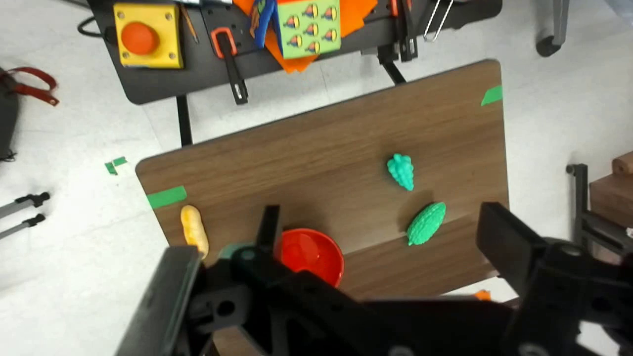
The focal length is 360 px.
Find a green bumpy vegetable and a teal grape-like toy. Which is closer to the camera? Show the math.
Green bumpy vegetable: pixel (426, 224), depth ≈ 68.1 cm
Teal grape-like toy: pixel (400, 172), depth ≈ 61.3 cm
Depths: 61.3 < 68.1
Answer: teal grape-like toy
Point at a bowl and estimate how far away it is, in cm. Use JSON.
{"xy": [330, 256], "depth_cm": 65.8}
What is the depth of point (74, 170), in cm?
124.0
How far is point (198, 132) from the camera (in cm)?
124.5
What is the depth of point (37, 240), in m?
1.284
